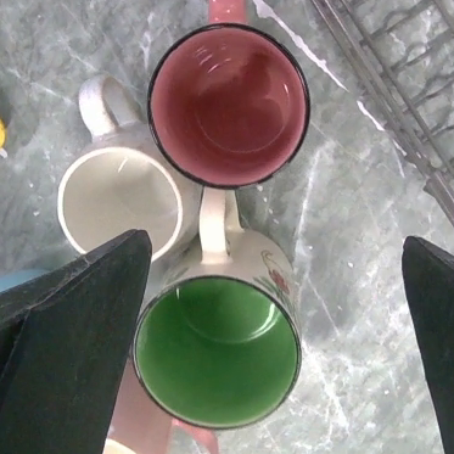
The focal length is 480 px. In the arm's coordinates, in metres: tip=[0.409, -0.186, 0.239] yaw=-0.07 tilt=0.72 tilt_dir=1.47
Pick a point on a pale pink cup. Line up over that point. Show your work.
Pale pink cup: pixel (140, 426)
Spot straight below the gripper: (279, 160)
Offset right in the image ≈ -0.094 m
Offset up in the image ≈ -0.167 m
Image right, in the arm's axes = (cos(yaw), sin(yaw)) = (cos(-0.07), sin(-0.07)) = (0.998, -0.070)
Image up, in the arm's axes = (-sin(yaw), cos(yaw)) = (0.070, 0.998)
Move = offset right × image right + offset up × image up = -0.094 × (0.998, -0.070) + (-0.167) × (0.070, 0.998) = (-0.106, -0.160) m
Goal = tip + move = (0.409, -0.186) + (-0.106, -0.160) = (0.303, -0.346) m
Length of the move = √((-0.106)² + (-0.160)²) = 0.192 m
Lined up before the move (within 0.02 m)? 0.192 ≥ 0.02, so no
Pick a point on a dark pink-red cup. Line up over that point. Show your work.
Dark pink-red cup: pixel (227, 93)
Spot straight below the gripper: (279, 160)
Offset right in the image ≈ -0.040 m
Offset up in the image ≈ 0.052 m
Image right, in the arm's axes = (cos(yaw), sin(yaw)) = (cos(-0.07), sin(-0.07)) = (0.998, -0.070)
Image up, in the arm's axes = (-sin(yaw), cos(yaw)) = (0.070, 0.998)
Move = offset right × image right + offset up × image up = -0.040 × (0.998, -0.070) + 0.052 × (0.070, 0.998) = (-0.036, 0.055) m
Goal = tip + move = (0.409, -0.186) + (-0.036, 0.055) = (0.373, -0.131) m
Length of the move = √((-0.036)² + 0.055²) = 0.066 m
Lined up before the move (within 0.02 m)? 0.066 ≥ 0.02, so no
